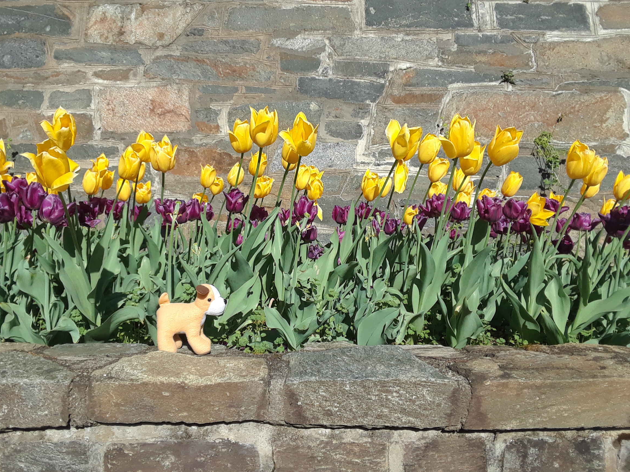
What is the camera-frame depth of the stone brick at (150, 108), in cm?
233.0
